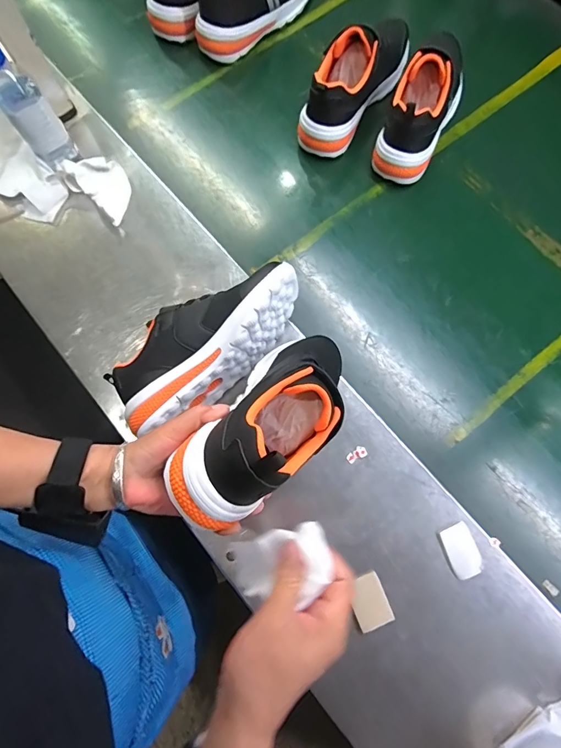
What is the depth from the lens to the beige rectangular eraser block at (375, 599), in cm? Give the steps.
Edges: (358, 577), (379, 628)
Physical span across the line of sight: about 6.4 cm
Span in pixels = sqrt((379 - 358)^2 + (628 - 577)^2) = 55 px
Focal length: about 400 px
Depth = focal length * physical span / span in pixels = 400 * 6.4 / 55 = 46.5 cm
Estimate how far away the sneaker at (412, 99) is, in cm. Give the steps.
Edges: (456, 39), (385, 180)
Physical span across the line of sight: about 23.6 cm
Span in pixels = sqrt((456 - 385)^2 + (180 - 39)^2) = 158 px
Depth = focal length * physical span / span in pixels = 400 * 23.6 / 158 = 59.7 cm
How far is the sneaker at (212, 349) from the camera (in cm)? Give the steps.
Edges: (104, 378), (298, 294)
Physical span across the line of sight: about 25.9 cm
Span in pixels = sqrt((298 - 104)^2 + (378 - 294)^2) = 211 px
Depth = focal length * physical span / span in pixels = 400 * 25.9 / 211 = 49.1 cm
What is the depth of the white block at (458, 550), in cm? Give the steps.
Edges: (450, 526), (472, 577)
Physical span across the line of sight: about 6.6 cm
Span in pixels = sqrt((472 - 450)^2 + (577 - 526)^2) = 56 px
Depth = focal length * physical span / span in pixels = 400 * 6.6 / 56 = 47.1 cm
